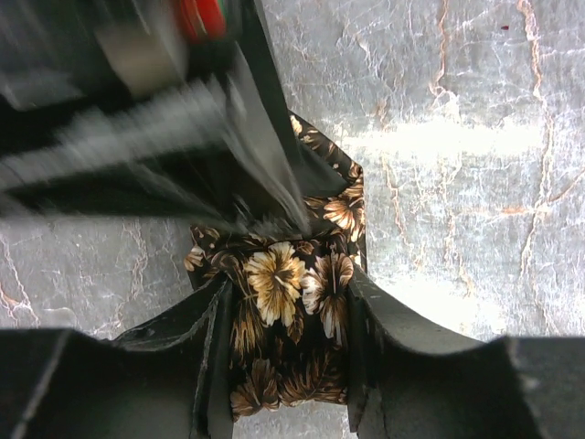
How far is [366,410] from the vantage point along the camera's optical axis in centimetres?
8.1

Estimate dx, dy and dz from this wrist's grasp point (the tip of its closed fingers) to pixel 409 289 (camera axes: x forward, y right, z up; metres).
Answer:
(0.013, 0.052, -0.012)

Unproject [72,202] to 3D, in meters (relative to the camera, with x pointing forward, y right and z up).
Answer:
(0.090, -0.057, 0.005)

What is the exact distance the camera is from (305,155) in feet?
0.488

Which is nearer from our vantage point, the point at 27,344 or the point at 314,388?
the point at 27,344

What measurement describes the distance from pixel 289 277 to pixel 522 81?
0.130 metres

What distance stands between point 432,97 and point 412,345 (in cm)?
12.4

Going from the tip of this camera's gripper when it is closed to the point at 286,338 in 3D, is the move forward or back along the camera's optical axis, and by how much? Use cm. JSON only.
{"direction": "back", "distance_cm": 3.5}

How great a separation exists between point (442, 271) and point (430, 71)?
87 mm

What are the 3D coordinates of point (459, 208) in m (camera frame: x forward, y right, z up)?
(0.158, 0.071, 0.005)

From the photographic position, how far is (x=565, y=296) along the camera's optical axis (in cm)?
16.1

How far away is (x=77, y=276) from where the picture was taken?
16.6 centimetres

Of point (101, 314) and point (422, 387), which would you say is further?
point (101, 314)

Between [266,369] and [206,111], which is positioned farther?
[266,369]

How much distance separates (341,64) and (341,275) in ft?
0.300

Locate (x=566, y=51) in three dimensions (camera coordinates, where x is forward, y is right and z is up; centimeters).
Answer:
(15.1, 11.4, 7.2)

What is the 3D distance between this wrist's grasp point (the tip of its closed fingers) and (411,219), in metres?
0.057

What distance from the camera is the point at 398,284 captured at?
0.533 ft

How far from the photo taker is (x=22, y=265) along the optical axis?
166 mm

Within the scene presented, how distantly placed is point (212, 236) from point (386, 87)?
9.6cm

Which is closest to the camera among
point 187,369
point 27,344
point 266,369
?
point 27,344

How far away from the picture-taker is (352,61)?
153mm

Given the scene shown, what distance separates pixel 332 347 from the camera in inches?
4.39

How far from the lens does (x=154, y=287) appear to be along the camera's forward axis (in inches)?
6.51

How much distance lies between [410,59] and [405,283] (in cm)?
9.8

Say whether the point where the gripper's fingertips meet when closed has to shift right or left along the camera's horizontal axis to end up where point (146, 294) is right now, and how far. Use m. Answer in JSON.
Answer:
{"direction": "left", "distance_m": 0.068}

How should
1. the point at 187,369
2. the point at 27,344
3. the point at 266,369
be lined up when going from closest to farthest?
1. the point at 27,344
2. the point at 187,369
3. the point at 266,369
